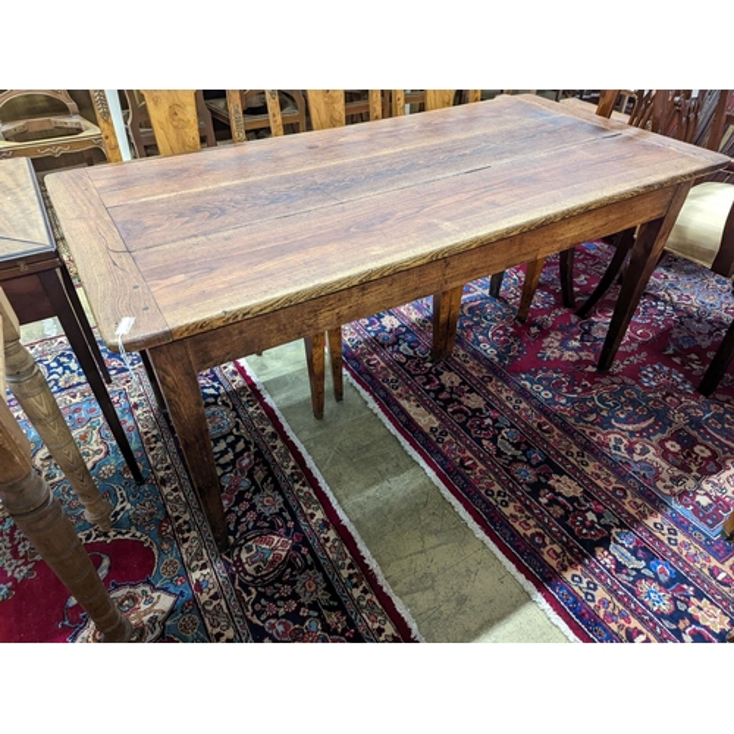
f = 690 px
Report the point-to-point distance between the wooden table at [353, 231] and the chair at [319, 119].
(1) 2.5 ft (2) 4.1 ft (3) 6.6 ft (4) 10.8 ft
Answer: 1
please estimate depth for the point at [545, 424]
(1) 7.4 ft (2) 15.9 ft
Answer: 1
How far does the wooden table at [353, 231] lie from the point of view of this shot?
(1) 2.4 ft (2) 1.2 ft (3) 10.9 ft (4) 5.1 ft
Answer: 4
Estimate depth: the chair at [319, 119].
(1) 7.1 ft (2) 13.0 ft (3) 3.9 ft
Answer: 1
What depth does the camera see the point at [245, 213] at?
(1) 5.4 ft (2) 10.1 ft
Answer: 1
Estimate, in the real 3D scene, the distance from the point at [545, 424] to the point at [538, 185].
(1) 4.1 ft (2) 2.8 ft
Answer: 2
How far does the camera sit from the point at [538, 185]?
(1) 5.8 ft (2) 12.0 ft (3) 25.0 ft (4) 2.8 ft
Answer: 1
